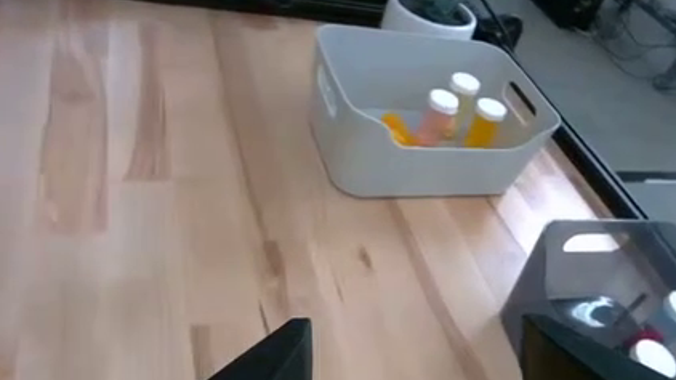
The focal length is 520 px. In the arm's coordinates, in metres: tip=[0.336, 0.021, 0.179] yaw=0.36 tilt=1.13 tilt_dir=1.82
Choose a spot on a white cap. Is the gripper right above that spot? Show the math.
White cap: pixel (442, 100)
Where the gripper would land: below the image
Offset right in the image ≈ 0.076 m
Offset up in the image ≈ 0.342 m
Image right, in the arm's axes = (cos(yaw), sin(yaw)) = (cos(0.36), sin(0.36)) = (0.936, 0.352)
Image up, in the arm's axes = (-sin(yaw), cos(yaw)) = (-0.352, 0.936)
Move = offset right * image right + offset up * image up = 0.076 * (0.936, 0.352) + 0.342 * (-0.352, 0.936) = (-0.049, 0.347) m
Goal = tip + move = (0.336, 0.021) + (-0.049, 0.347) = (0.287, 0.368) m
Length of the move = sqrt((-0.049)^2 + 0.347^2) = 0.350 m
Lined up (within 0.02 m)? 0.350 >= 0.02, so no
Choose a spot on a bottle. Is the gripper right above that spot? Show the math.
Bottle: pixel (489, 113)
Where the gripper would land: below the image
Offset right in the image ≈ 0.119 m
Offset up in the image ≈ 0.339 m
Image right, in the arm's axes = (cos(yaw), sin(yaw)) = (cos(0.36), sin(0.36)) = (0.936, 0.352)
Image up, in the arm's axes = (-sin(yaw), cos(yaw)) = (-0.352, 0.936)
Move = offset right * image right + offset up * image up = 0.119 * (0.936, 0.352) + 0.339 * (-0.352, 0.936) = (-0.008, 0.359) m
Goal = tip + move = (0.336, 0.021) + (-0.008, 0.359) = (0.328, 0.380) m
Length of the move = sqrt((-0.008)^2 + 0.359^2) = 0.359 m
Lined up (within 0.02 m)? 0.359 >= 0.02, so no
